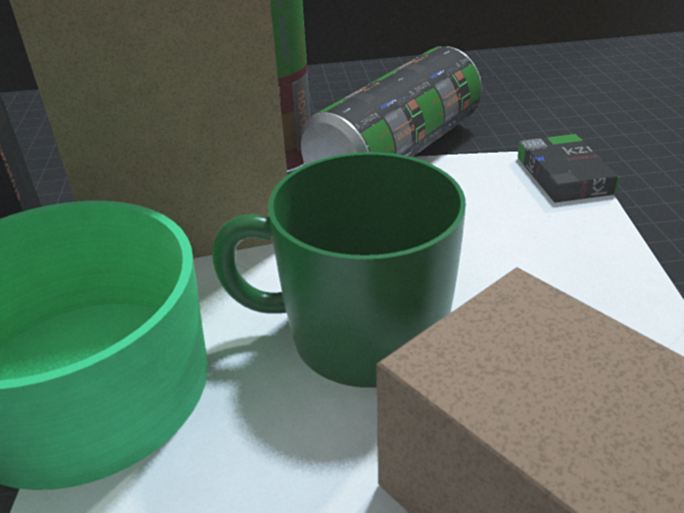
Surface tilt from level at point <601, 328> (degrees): 0
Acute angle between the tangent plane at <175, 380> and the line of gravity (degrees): 3
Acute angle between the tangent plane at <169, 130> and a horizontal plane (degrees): 90
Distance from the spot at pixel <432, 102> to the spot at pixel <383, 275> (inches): 8.0
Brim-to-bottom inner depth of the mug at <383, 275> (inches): 2.7
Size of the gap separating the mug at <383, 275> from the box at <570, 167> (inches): 4.5
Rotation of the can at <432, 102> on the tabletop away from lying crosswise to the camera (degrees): 51
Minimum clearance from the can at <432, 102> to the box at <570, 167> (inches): 1.7
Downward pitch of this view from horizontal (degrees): 37
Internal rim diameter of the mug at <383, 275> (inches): 2.9
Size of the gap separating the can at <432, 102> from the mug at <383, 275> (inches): 2.5
